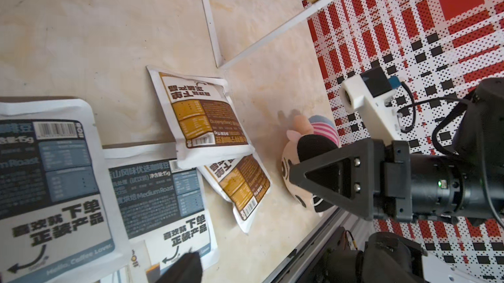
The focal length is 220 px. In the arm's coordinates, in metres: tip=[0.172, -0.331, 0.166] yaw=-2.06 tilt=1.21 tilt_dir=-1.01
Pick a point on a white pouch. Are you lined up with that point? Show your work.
White pouch: at (44, 236)
Where the gripper would land, going straight down: (133, 261)
Error right in the picture ~ -0.057 m
Error up in the picture ~ 0.014 m
Picture right, in the arm's axes = (cos(yaw), sin(yaw)) = (cos(-2.06), sin(-2.06)) = (-0.470, -0.883)
Picture up, in the arm's axes = (-sin(yaw), cos(yaw)) = (0.883, -0.470)
Move = error right * picture right + error up * picture up = -0.057 * (-0.470, -0.883) + 0.014 * (0.883, -0.470) = (0.039, 0.044) m
New position = tip + move = (0.172, -0.331) + (0.039, 0.044) = (0.211, -0.287) m
Length of the move = sqrt(0.039**2 + 0.044**2) = 0.059 m
Lined up (within 0.02 m)? 0.059 >= 0.02, so no
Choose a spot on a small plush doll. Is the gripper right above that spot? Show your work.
Small plush doll: at (313, 138)
Where the gripper would land, going straight down: (133, 261)
Error right in the picture ~ 0.182 m
Error up in the picture ~ 0.154 m
Picture right, in the arm's axes = (cos(yaw), sin(yaw)) = (cos(-2.06), sin(-2.06)) = (-0.470, -0.883)
Picture up, in the arm's axes = (-sin(yaw), cos(yaw)) = (0.883, -0.470)
Move = error right * picture right + error up * picture up = 0.182 * (-0.470, -0.883) + 0.154 * (0.883, -0.470) = (0.050, -0.233) m
New position = tip + move = (0.172, -0.331) + (0.050, -0.233) = (0.222, -0.564) m
Length of the move = sqrt(0.050**2 + (-0.233)**2) = 0.238 m
Lined up (within 0.02 m)? 0.238 >= 0.02, so no
